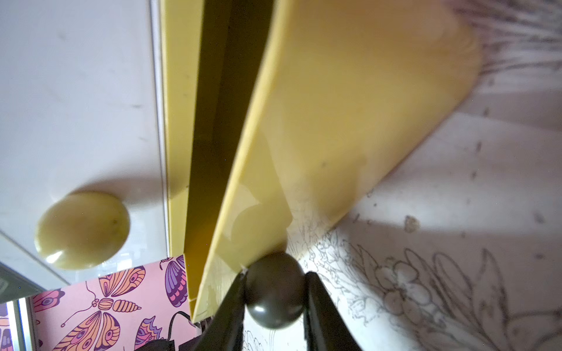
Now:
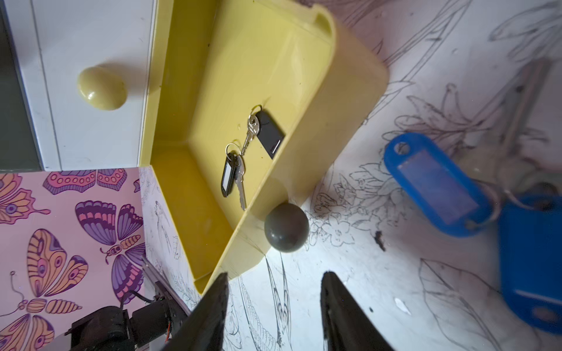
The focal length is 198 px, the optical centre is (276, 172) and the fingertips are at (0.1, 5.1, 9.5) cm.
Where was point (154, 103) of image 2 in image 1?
[181, 205]
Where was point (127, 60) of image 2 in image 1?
[122, 171]
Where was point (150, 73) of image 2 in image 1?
[168, 176]
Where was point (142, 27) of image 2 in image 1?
[141, 120]
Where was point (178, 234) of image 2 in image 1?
out of view
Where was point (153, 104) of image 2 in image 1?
[179, 207]
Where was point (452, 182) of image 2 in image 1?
out of view
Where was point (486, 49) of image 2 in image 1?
out of view
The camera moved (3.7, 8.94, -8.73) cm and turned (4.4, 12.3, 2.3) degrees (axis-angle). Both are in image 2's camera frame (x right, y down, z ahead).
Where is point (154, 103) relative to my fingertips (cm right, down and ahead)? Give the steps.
Match in image 1: (181, 205)
Lens distortion: small
Without the rotation = (181, 205) rotated by (-4.4, -12.3, -2.3) degrees = (121, 232)
Shift in y = 232 - 103 = 129 px
Pixels from centre = 232 - 172 = 60 px
Depth = (focal length * move down - pixels from centre * move ahead) / shift = (198 * 8.94 - 60 * (-8.73)) / 129 = (1770.12 - (-523.8)) / 129 = 2293.92 / 129 = 17.8 cm
Right of the camera: about -11.0 cm
Down from the camera: about -5.8 cm
From the fingertips = (right, down, depth) - fingertips = (-11.0, -5.8, 17.8) - (0.1, 5.1, 9.5) = (-11.1, -10.9, 8.3) cm
Between the fingers? no
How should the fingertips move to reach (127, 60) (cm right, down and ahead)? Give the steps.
Match in image 1: (122, 171)
Lens distortion: small
Without the rotation = (122, 171) rotated by (-4.4, -12.3, -2.3) degrees = (38, 196)
Shift in y = 196 - 60 = 136 px
Pixels from centre = 196 - 172 = 24 px
Depth = (focal length * move down - pixels from centre * move ahead) / shift = (198 * 8.94 - 24 * (-8.73)) / 136 = (1770.12 - (-209.52)) / 136 = 1979.64 / 136 = 14.6 cm
Right of the camera: about -11.0 cm
Down from the camera: about -7.7 cm
From the fingertips = (right, down, depth) - fingertips = (-11.0, -7.7, 14.6) - (0.1, 5.1, 9.5) = (-11.1, -12.8, 5.1) cm
Between the fingers? no
